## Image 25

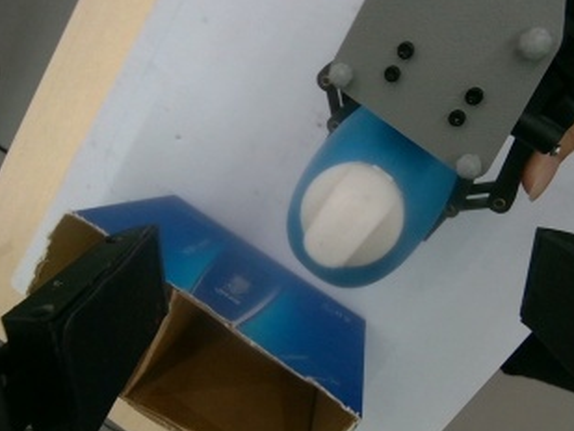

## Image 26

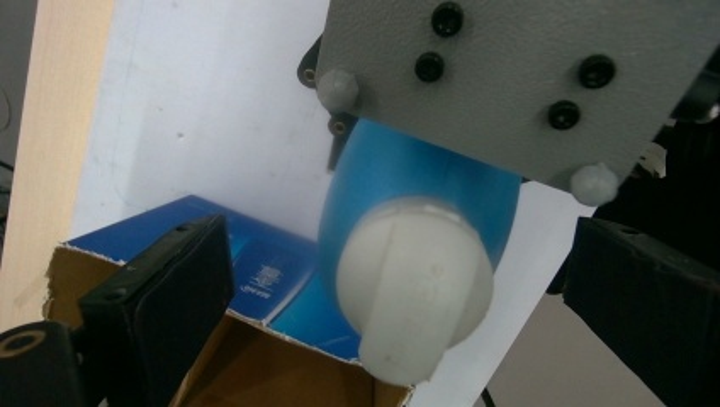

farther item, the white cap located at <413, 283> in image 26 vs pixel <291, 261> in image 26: Pixel <291, 261> in image 26.
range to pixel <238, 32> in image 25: 40.3 cm.
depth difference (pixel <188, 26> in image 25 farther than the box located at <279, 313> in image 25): 8.3 cm.
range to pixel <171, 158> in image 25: 43.7 cm.
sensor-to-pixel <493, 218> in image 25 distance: 38.6 cm.
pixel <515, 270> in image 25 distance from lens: 38.9 cm.
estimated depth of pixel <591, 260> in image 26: 9.9 cm.
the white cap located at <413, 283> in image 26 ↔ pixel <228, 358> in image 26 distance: 31.7 cm.
